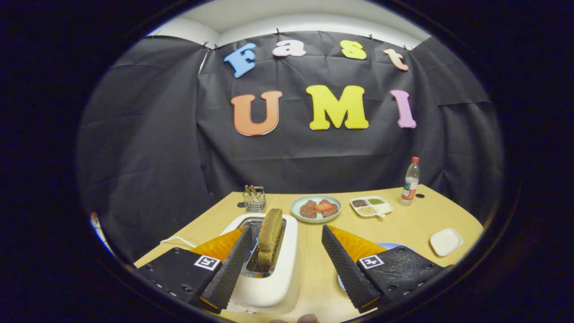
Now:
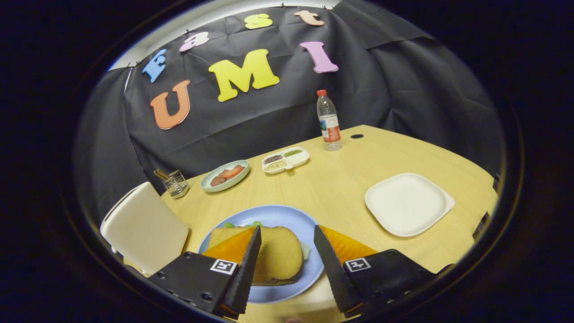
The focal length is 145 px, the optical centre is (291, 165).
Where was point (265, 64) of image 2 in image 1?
[359, 104]
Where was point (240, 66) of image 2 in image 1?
[337, 98]
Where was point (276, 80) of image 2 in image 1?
[366, 124]
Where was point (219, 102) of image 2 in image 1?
[310, 129]
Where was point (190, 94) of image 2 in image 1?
[280, 108]
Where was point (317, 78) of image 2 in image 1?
[398, 131]
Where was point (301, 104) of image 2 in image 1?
[380, 154]
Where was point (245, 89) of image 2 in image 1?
[338, 125]
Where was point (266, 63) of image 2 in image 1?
[361, 103]
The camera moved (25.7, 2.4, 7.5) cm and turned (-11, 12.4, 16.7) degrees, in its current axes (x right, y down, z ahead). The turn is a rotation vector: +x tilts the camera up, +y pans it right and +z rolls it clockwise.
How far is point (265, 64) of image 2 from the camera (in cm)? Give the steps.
In image 1: (359, 104)
Lens distortion: too large to triangulate
Depth ≈ 60.9 cm
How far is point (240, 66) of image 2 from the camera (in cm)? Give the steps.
In image 1: (337, 98)
Lens distortion: too large to triangulate
Depth ≈ 59.0 cm
